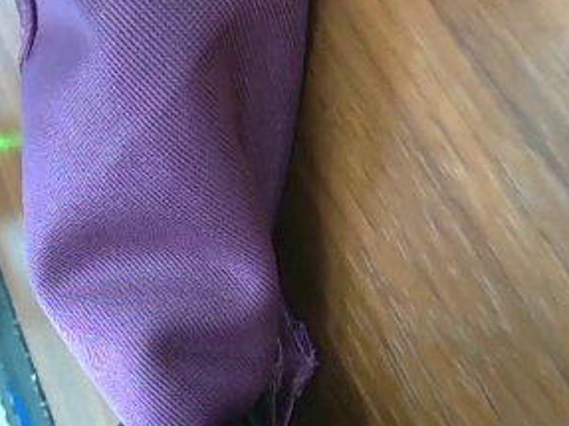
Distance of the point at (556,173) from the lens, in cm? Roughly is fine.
Roughly 8cm.
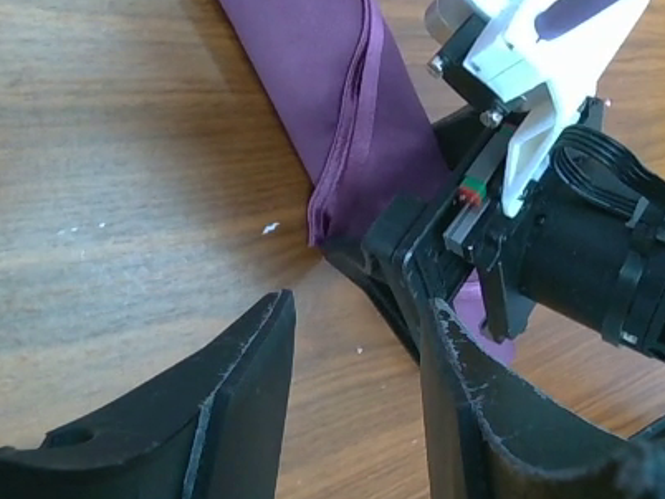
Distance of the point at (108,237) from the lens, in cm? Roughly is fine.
Roughly 26cm.
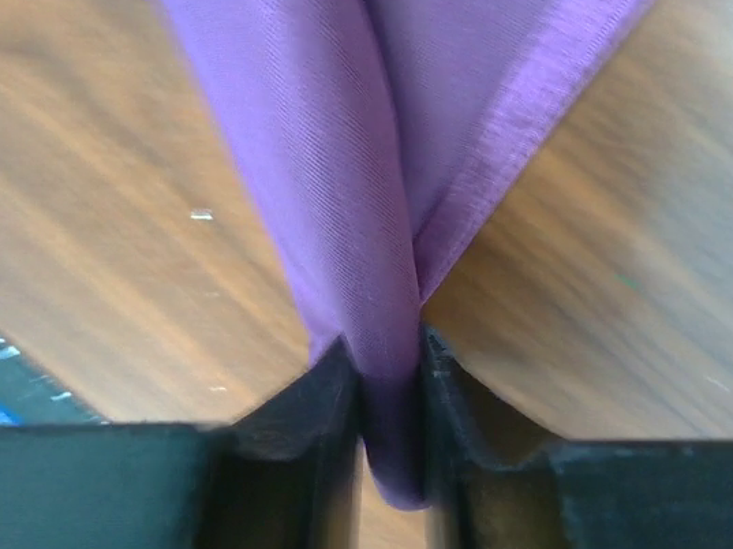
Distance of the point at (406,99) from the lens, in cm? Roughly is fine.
Roughly 12cm.
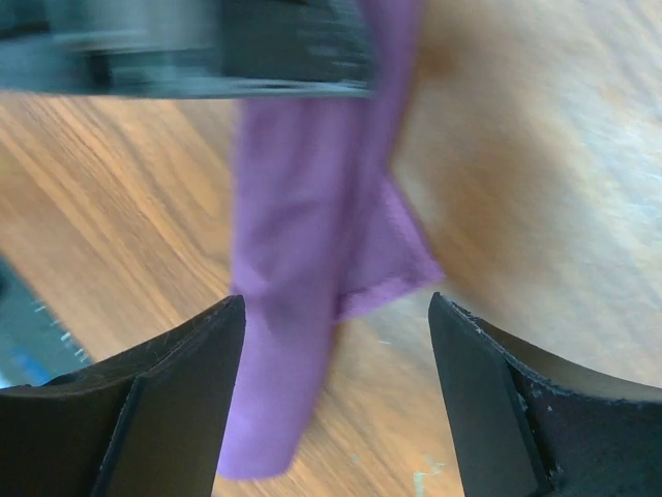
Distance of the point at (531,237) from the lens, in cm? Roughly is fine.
Roughly 15cm.
